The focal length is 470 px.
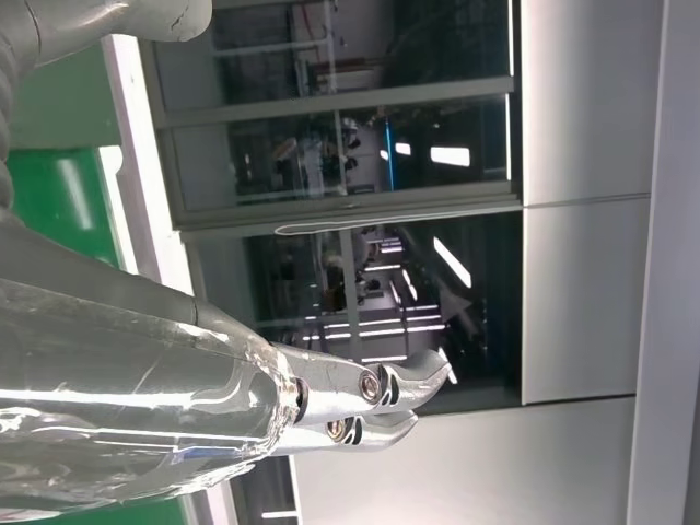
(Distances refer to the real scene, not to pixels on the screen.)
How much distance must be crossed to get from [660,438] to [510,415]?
0.968 m

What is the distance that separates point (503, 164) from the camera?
289.7 centimetres

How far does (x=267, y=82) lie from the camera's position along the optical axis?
2.797 m

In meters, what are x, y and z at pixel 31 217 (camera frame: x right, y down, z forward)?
(-0.449, -0.064, 0.641)

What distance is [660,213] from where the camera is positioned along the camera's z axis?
277.2 centimetres

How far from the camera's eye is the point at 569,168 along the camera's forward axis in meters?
2.804

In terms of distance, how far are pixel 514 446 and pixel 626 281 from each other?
4.307 feet

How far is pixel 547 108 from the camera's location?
271.9 cm

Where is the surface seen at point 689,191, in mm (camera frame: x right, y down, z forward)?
(1922, -399, 2736)

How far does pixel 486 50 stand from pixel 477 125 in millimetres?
415

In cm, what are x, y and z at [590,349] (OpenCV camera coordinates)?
(154.5, 56.2, 308.6)

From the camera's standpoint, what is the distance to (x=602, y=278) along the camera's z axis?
2970 mm

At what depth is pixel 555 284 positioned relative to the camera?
2.981 metres

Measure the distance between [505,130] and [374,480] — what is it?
2.489 metres

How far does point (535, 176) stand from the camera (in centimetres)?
281.6

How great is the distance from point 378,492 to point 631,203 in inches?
98.97

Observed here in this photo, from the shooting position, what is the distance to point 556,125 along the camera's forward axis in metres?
2.742

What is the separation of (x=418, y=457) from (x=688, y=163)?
8.025ft
